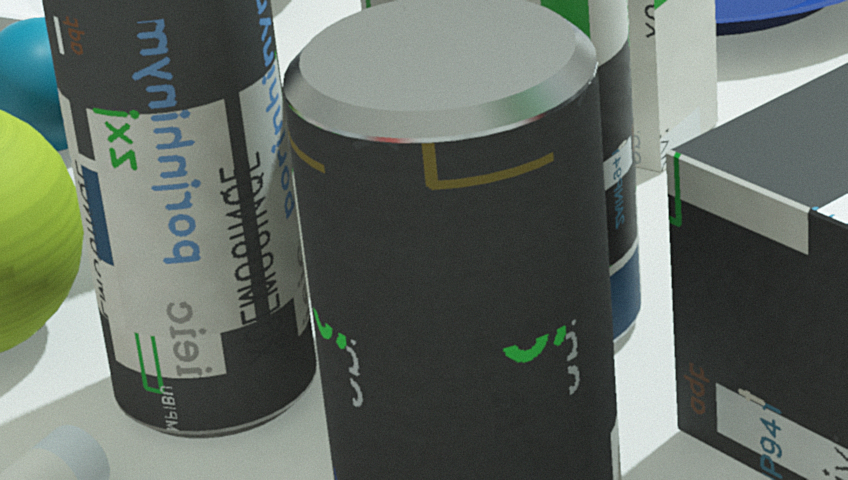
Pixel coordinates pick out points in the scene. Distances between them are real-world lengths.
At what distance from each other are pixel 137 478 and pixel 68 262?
2.77 inches

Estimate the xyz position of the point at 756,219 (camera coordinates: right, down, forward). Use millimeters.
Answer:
(74, -5, 514)

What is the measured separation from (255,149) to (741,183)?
0.117 meters

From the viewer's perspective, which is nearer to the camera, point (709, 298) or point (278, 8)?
point (709, 298)

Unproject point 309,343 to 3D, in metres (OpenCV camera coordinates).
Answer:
(-0.029, 0.026, 0.591)

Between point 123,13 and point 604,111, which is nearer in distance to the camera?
point 123,13

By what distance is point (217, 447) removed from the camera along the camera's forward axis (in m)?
0.580

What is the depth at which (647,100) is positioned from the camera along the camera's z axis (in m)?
0.676

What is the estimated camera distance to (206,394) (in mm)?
573

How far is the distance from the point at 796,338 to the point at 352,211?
113 mm

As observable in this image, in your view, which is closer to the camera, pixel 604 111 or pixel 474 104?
pixel 474 104

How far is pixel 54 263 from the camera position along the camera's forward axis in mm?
606

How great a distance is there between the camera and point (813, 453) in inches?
20.86

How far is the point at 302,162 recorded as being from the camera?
0.479m

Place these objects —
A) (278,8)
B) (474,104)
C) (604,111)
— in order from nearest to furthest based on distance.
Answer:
(474,104)
(604,111)
(278,8)

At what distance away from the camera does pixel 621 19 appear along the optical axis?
566mm

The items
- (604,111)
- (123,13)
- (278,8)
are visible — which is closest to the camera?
(123,13)

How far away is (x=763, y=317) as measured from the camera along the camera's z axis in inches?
20.68

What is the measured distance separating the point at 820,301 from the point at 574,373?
5.9 cm

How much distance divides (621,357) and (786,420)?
75mm

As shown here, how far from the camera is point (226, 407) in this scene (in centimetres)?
57.5

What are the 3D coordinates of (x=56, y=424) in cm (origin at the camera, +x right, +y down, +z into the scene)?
(-9.5, 4.7, 59.6)

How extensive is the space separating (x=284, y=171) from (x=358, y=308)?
0.089 meters
